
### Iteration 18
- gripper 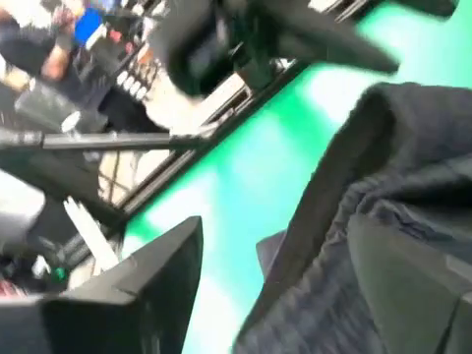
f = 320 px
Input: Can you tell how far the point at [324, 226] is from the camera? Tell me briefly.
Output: It's roughly 10.9 inches from the lens.
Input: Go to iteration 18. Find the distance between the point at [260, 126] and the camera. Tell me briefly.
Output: Maybe 19.2 inches.

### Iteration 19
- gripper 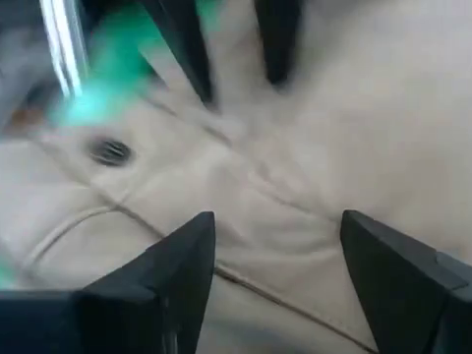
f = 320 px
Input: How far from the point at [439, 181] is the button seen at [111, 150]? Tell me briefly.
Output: Approximately 5.6 inches.

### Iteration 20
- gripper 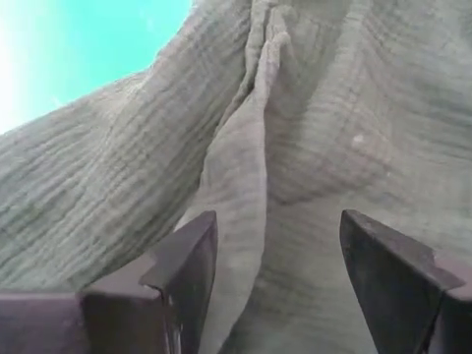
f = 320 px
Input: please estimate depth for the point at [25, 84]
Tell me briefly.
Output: Looks like 7.2 inches.
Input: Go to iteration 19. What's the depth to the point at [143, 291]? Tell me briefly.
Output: Around 2.3 inches.
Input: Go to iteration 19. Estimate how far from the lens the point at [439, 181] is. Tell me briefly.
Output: Looks like 4.5 inches.
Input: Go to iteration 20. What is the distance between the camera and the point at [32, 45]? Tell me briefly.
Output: 7.5 inches, roughly.
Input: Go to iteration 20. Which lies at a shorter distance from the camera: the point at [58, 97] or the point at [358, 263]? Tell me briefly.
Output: The closer one is the point at [358, 263].
